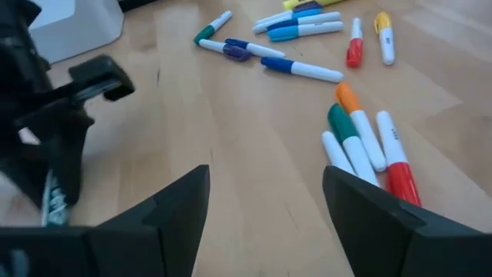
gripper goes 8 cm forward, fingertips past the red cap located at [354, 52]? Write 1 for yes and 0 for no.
0

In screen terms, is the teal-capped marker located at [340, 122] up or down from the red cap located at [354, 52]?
down

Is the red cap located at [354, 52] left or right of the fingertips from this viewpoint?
right

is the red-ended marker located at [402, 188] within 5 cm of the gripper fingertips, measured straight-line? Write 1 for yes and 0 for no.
0

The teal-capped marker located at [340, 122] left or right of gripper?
right

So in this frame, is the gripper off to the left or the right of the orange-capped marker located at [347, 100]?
left

